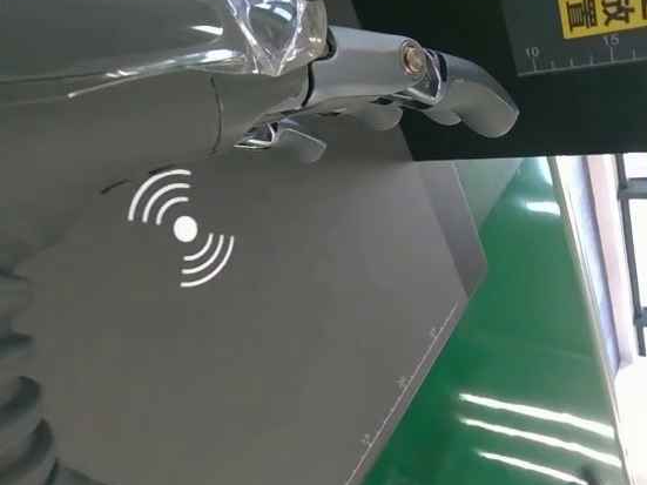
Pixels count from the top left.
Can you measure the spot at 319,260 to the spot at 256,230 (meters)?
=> About 0.050 meters.
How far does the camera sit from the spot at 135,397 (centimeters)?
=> About 22.1 centimeters.
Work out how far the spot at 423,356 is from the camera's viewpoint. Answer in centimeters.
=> About 38.9 centimeters.
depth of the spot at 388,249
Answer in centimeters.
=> About 34.7 centimeters.
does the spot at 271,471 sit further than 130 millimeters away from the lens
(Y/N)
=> Y.
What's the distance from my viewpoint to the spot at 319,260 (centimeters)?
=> About 30.2 centimeters.
